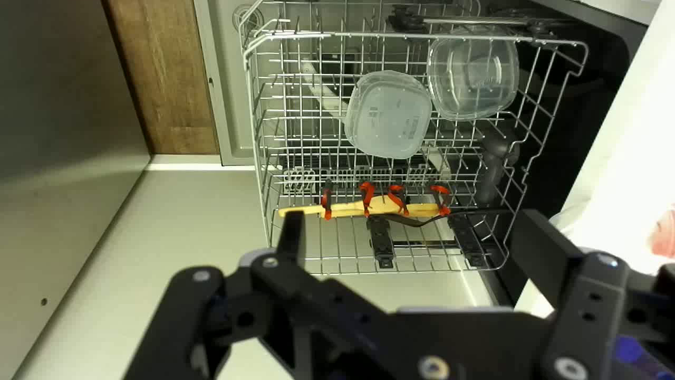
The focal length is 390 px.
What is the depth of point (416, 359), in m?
0.071
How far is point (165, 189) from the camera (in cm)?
129.3
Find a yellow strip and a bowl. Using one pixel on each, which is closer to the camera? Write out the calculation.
Yellow strip: at (382, 204), depth ~ 92.2 cm
Bowl: at (390, 116), depth ~ 72.0 cm
Compare the depths: 72.0 < 92.2
Closer to the camera: bowl
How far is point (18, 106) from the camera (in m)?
0.778
